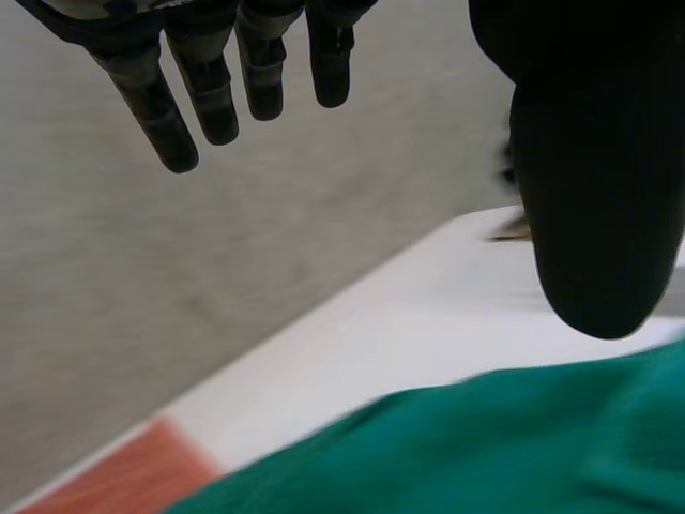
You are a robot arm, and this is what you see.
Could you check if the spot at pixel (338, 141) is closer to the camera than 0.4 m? no
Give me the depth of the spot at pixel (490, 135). 1.073 m
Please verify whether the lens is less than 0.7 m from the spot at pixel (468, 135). no
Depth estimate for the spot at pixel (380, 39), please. 0.868 m
